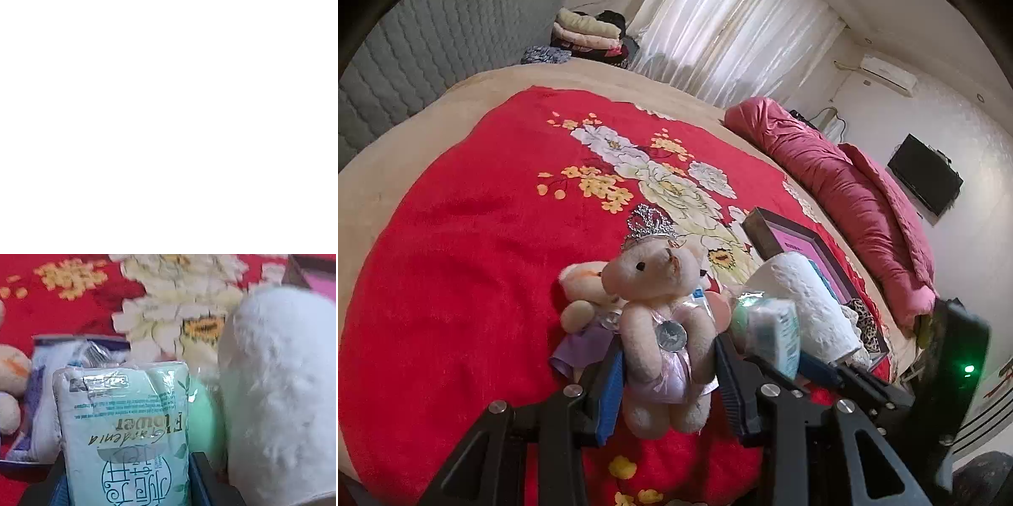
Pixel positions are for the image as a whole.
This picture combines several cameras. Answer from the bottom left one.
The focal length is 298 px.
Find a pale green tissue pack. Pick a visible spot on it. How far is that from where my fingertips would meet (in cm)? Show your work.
Where the fingertips would meet: pixel (137, 462), depth ≈ 12.9 cm
Pale green tissue pack: pixel (133, 466), depth ≈ 10.0 cm
Ahead = object depth − fingertip depth = 10.0 − 12.9 = -2.9 cm
Right of the fingertips ≈ -0.2 cm
Down from the fingertips ≈ -0.7 cm
Total distance = √(ahead² + right² + down²) = √((-2.9)² + (-0.2)² + (-0.7)²) = 3.0 cm
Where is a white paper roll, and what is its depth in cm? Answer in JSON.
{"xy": [314, 408], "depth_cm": 9.3}
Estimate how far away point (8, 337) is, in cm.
24.8
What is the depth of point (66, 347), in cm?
18.6
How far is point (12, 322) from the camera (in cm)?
26.3
